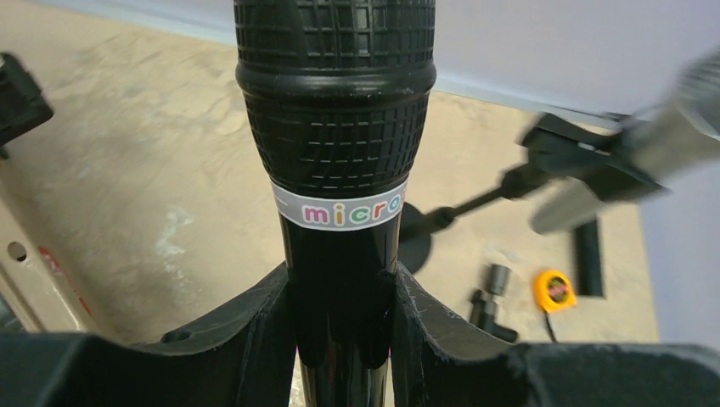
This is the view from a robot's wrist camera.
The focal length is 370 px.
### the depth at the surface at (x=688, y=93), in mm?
155 mm

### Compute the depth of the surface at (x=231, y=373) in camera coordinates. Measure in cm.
6.3 cm

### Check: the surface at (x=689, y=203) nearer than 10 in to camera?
no

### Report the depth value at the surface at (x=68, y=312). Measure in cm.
23.7 cm

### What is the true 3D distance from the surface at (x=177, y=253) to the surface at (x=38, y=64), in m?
0.279 m

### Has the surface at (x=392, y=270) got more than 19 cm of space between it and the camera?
no

